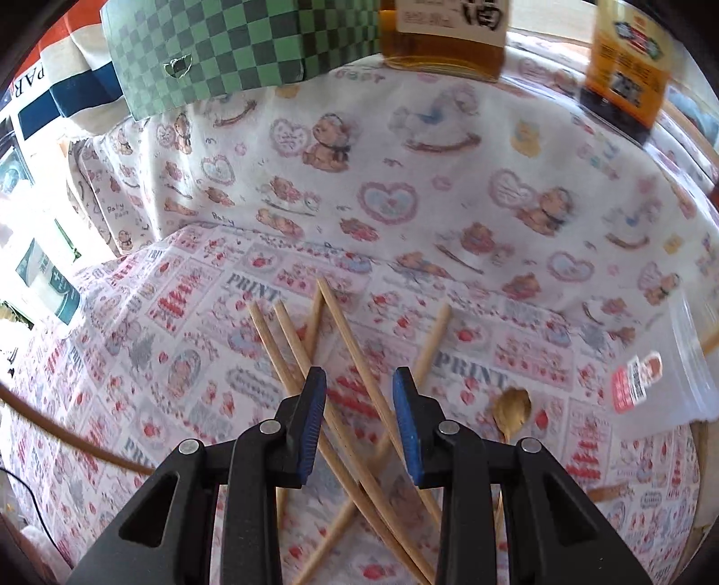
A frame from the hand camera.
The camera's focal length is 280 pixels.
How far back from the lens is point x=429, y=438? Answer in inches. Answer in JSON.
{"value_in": 3.0}

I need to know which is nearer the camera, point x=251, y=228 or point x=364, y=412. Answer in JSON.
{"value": "point x=364, y=412"}

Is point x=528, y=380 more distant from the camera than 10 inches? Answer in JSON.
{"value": false}

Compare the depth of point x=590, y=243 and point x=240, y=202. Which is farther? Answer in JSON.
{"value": "point x=240, y=202"}

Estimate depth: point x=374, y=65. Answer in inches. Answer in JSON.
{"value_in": 4.3}

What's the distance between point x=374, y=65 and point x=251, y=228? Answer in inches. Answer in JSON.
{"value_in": 7.3}

